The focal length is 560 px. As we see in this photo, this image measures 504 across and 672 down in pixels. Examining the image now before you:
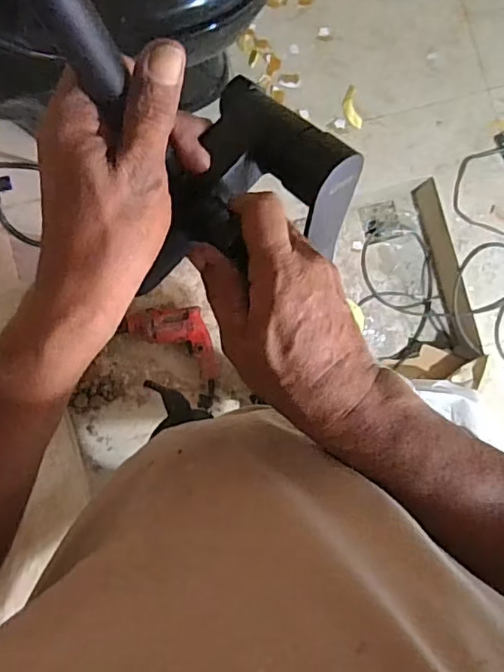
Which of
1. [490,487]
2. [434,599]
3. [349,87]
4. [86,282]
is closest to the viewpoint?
[434,599]

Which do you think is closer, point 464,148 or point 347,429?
point 347,429

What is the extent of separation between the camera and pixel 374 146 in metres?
1.364

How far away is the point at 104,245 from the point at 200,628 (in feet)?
0.594

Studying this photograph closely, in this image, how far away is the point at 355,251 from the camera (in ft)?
4.713

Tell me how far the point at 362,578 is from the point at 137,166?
216 millimetres

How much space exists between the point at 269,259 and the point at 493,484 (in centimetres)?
17.9

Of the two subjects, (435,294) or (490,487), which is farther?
(435,294)

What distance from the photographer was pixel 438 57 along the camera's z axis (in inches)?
53.70

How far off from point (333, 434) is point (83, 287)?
0.526 feet

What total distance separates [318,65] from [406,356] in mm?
741

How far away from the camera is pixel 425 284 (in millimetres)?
1443

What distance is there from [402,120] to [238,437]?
4.031 ft

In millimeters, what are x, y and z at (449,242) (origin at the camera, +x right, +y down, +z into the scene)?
(479, -225, 1356)

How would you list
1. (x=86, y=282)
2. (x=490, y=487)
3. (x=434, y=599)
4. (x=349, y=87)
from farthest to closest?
1. (x=349, y=87)
2. (x=490, y=487)
3. (x=86, y=282)
4. (x=434, y=599)

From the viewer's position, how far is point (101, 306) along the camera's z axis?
0.283 meters

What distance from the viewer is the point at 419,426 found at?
0.321 m

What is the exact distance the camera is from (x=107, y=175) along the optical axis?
26.9 centimetres

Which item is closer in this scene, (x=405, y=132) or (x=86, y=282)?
(x=86, y=282)

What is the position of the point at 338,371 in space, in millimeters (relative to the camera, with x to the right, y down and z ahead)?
(49, 21, 319)

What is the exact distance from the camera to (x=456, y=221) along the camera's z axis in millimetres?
1332

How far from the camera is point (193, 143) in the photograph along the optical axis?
1.082ft

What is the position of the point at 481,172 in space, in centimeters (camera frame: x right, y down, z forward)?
(55.3, -39.3, 134.8)
